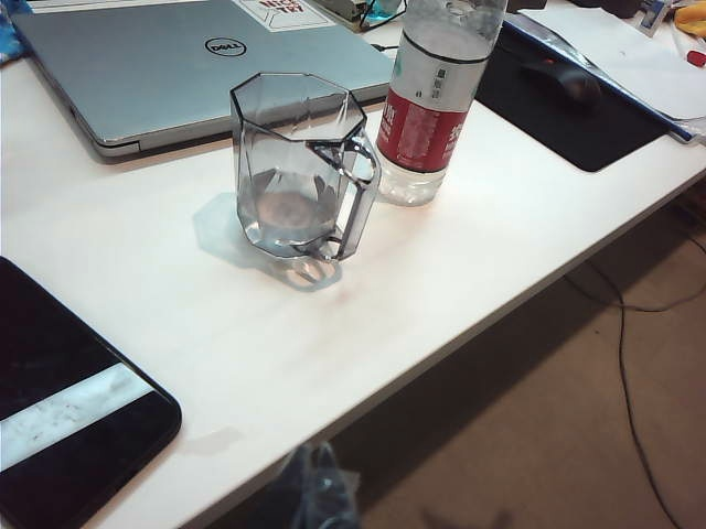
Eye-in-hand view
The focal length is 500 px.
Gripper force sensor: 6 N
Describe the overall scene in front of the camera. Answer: A white desk holds a closed laptop, a clear faceted mug, a plastic bottle with a red and white label, and a dark, glossy phone-like device. Farther back are a black mouse on a dark pad and some white paper. Beyond the edge of the desk, dark cables lie on a brownish floor.
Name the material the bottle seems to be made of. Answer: Clear plastic
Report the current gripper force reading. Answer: The gripper force sensor reads 6 N.
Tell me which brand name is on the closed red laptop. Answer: The closed laptop is grey-blue rather than red, and the brand name on it is Dell.
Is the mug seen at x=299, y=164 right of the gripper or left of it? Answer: Left.
